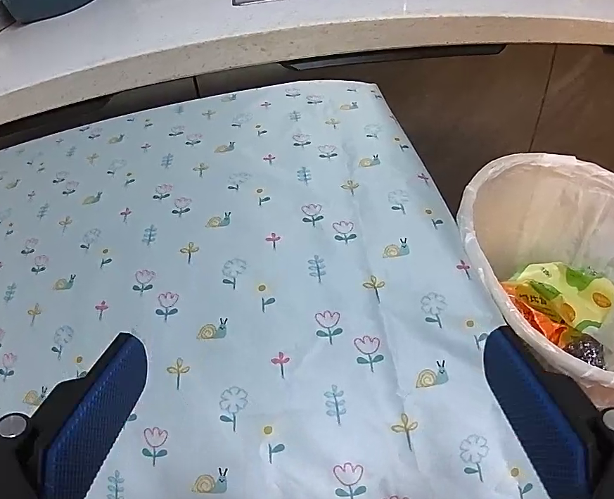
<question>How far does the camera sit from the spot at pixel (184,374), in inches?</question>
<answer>9.8 inches</answer>
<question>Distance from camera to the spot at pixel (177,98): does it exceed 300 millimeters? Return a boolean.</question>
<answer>true</answer>
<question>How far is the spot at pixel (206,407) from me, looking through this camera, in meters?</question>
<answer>0.234 meters</answer>
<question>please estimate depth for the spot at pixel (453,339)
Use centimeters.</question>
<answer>24.9 centimeters</answer>
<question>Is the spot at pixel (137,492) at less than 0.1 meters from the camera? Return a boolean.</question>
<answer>false</answer>
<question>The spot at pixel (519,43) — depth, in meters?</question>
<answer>0.492 meters</answer>
